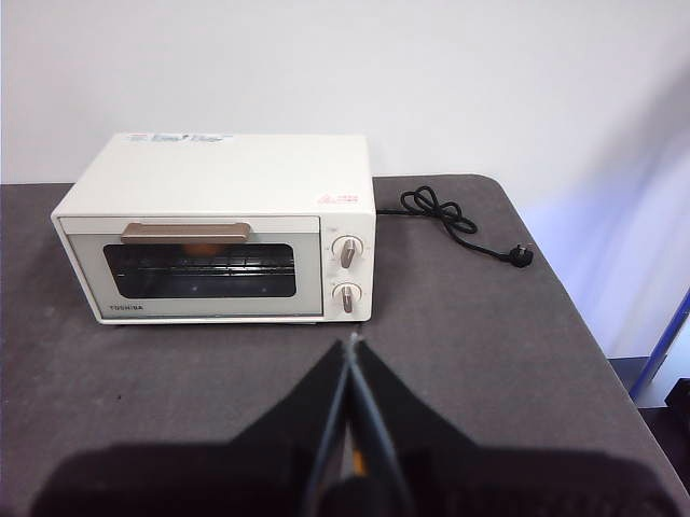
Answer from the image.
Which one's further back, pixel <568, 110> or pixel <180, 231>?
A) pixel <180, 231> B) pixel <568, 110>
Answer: B)
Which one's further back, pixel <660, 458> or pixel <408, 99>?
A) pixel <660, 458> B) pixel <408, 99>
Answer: B)
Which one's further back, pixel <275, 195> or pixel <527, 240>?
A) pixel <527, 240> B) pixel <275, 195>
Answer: A)
